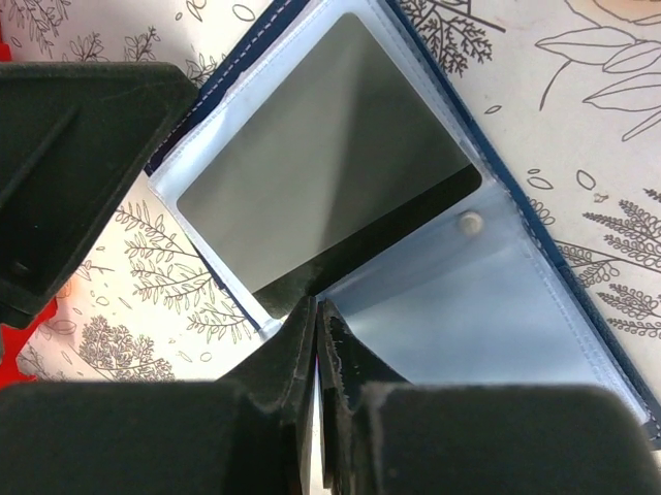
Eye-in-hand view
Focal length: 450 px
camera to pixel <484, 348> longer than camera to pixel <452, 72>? yes
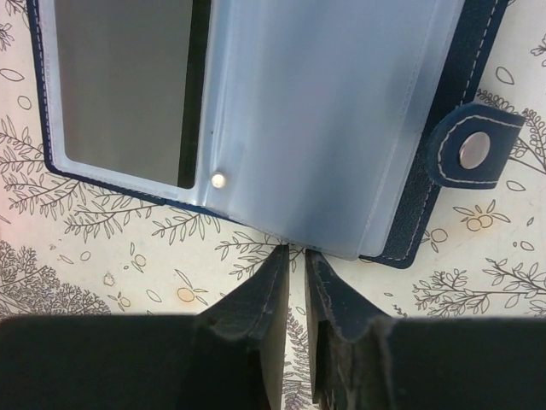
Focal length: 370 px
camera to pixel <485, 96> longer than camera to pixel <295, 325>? no
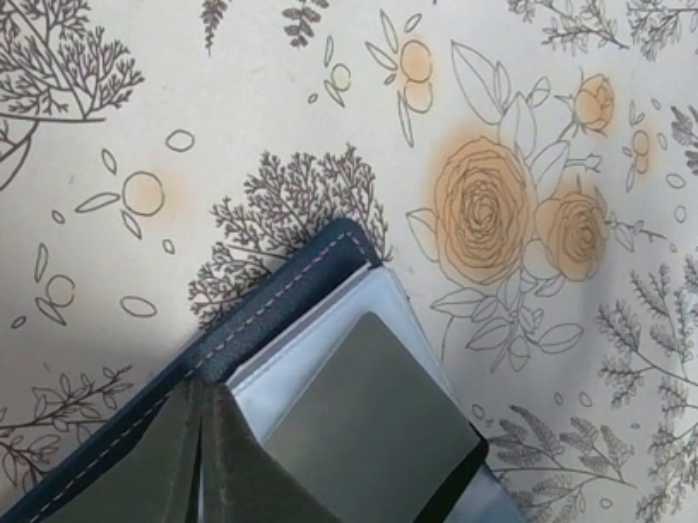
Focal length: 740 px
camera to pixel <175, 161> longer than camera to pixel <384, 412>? no
